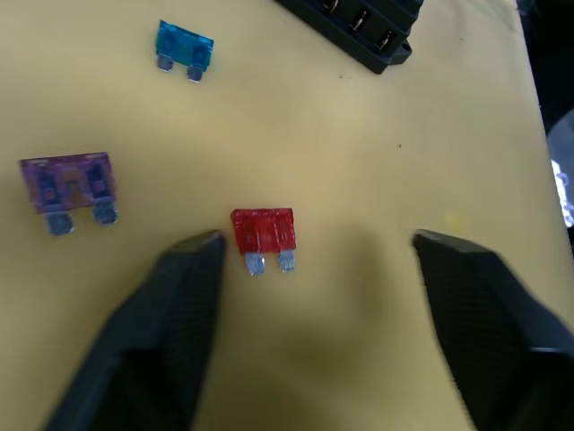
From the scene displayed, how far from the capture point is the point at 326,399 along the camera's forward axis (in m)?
0.090

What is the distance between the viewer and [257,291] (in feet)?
0.324

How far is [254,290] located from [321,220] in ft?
0.110

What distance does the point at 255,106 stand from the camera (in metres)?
0.129

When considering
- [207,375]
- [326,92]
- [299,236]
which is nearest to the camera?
[207,375]

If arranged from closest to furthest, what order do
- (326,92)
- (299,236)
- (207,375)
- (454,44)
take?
(207,375) < (299,236) < (326,92) < (454,44)

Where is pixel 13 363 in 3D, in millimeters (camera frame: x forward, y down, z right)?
(72, 30, -56)

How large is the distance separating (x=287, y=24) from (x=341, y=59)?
0.029 meters

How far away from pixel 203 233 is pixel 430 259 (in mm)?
60

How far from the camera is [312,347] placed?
3.79 inches

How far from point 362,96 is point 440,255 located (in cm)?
10.1

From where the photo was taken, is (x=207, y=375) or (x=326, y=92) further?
(x=326, y=92)

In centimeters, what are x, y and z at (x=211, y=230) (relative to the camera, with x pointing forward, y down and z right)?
(10.1, 0.5, -2.2)

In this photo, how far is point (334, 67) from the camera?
164mm

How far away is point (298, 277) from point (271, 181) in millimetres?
32

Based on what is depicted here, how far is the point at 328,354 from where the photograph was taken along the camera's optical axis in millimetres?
97

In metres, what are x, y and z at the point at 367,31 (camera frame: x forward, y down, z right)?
(0.167, -0.085, 0.037)

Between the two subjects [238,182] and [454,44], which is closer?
[238,182]

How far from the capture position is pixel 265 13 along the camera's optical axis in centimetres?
15.7

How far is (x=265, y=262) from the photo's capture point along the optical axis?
0.340 feet

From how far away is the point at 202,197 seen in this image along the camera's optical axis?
10.5 centimetres

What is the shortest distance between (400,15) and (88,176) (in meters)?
0.146

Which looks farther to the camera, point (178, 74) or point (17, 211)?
point (178, 74)
